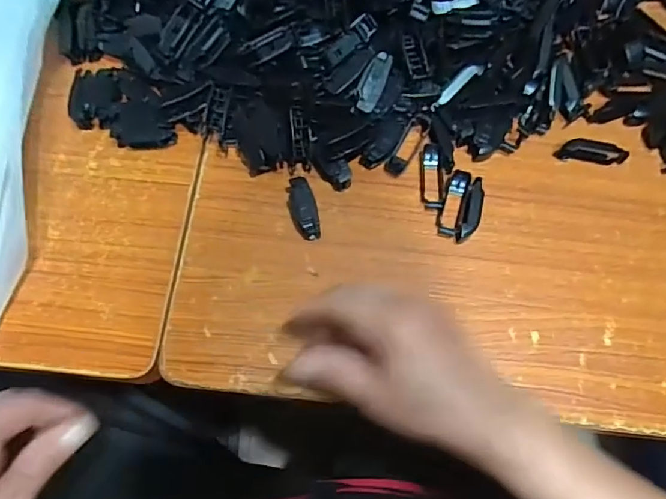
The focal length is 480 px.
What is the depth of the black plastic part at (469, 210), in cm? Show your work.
Edge pixels: (477, 176), (462, 242)
True size ≈ 5.5 cm
Size in the image = √((477 - 462)² + (242 - 176)²) = 68 px
Depth = focal length × true size / size in the image = 480 × 5.5 / 68 = 38.8 cm
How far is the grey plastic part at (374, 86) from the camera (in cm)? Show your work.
Edge pixels: (384, 52), (361, 111)
True size ≈ 5.1 cm
Size in the image = √((384 - 361)² + (111 - 52)²) = 63 px
Depth = focal length × true size / size in the image = 480 × 5.1 / 63 = 38.9 cm
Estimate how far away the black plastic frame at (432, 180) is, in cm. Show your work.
Edge pixels: (431, 143), (433, 209)
True size ≈ 5.6 cm
Size in the image = √((433 - 431)² + (209 - 143)²) = 66 px
Depth = focal length × true size / size in the image = 480 × 5.6 / 66 = 40.7 cm
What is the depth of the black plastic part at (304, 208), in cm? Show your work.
Edge pixels: (295, 176), (311, 240)
True size ≈ 5.2 cm
Size in the image = √((311 - 295)² + (240 - 176)²) = 66 px
Depth = focal length × true size / size in the image = 480 × 5.2 / 66 = 37.8 cm
